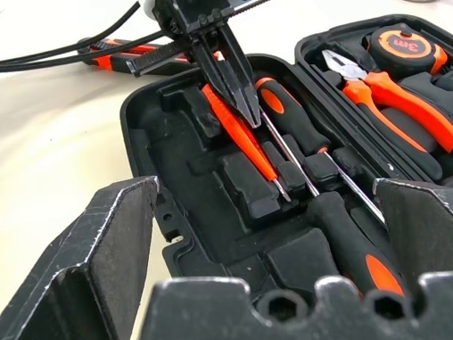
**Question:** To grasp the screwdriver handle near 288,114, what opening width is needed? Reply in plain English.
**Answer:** To fit around the screwdriver handle near 288,114, the fingers should spread 2.3 centimeters.

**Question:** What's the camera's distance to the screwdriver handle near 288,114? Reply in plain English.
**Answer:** From the viewpoint of this photo, the screwdriver handle near 288,114 is 25.5 centimeters away.

